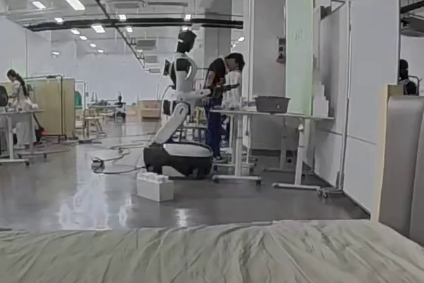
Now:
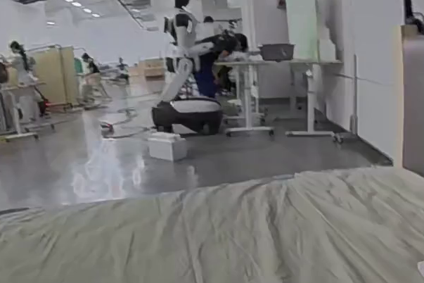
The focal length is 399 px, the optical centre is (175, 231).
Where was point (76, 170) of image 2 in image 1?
[64, 201]
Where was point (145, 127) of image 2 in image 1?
[135, 166]
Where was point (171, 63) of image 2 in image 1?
[168, 105]
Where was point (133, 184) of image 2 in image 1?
[118, 221]
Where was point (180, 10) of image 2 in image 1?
[182, 54]
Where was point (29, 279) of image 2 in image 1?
out of view
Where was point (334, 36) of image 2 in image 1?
[329, 93]
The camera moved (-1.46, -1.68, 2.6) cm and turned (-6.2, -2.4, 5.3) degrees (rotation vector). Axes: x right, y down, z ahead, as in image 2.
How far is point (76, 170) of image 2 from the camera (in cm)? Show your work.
Same point in image 1: (64, 201)
Lens distortion: small
Corrected for the turn = (64, 201) rotated by (6.2, 2.4, -5.3) degrees = (76, 167)
Disparity in y = 167 - 170 = -3 px, too small to triangulate
Depth ≈ 341.6 cm
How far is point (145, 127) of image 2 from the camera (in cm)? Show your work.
Same point in image 1: (135, 166)
Lens distortion: small
Corrected for the turn = (135, 166) rotated by (6.2, 2.4, -5.3) degrees = (143, 124)
Disparity in y = 124 - 127 = -3 px, too small to triangulate
Depth ≈ 472.0 cm
